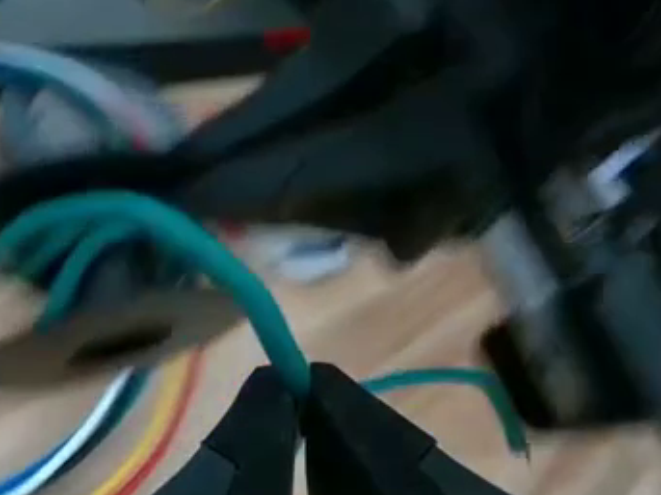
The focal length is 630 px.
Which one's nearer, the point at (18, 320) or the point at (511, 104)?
point at (511, 104)
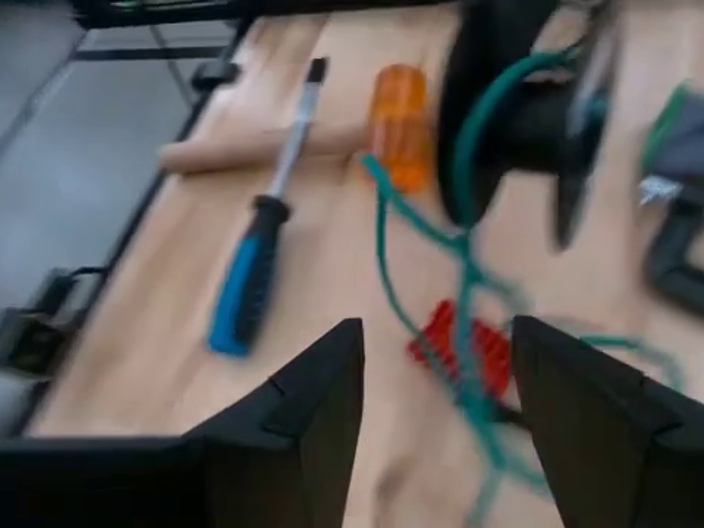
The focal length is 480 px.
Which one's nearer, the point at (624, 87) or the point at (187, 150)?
point at (624, 87)
